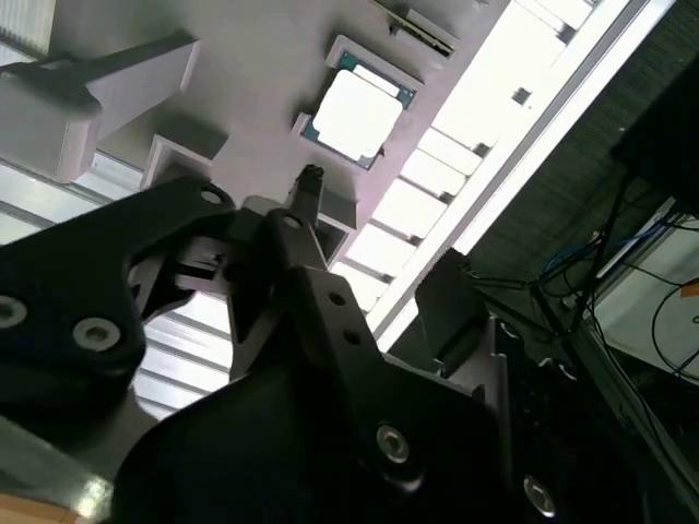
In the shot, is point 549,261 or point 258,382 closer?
point 258,382

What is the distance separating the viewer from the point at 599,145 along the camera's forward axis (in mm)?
1127

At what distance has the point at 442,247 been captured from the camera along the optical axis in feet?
1.07

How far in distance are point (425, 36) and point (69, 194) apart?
261 millimetres

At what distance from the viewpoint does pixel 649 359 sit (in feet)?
4.48

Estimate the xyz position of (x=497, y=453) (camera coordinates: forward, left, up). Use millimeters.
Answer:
(75, -26, -34)

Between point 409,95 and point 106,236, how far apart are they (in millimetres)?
208

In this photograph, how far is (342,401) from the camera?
0.07 m

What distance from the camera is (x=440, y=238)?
0.32m

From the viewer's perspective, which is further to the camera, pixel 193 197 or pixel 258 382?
pixel 193 197

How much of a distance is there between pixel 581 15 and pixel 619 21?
0.073ft

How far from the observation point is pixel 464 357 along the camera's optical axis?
0.402 ft

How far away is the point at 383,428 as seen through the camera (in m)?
0.07

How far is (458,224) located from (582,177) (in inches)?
41.23

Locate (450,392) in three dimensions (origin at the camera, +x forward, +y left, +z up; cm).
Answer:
(8.6, -2.1, -2.6)

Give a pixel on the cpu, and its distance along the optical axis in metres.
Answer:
(355, 112), 0.252 metres

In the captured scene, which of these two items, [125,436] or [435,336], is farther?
[435,336]

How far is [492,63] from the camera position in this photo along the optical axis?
257mm
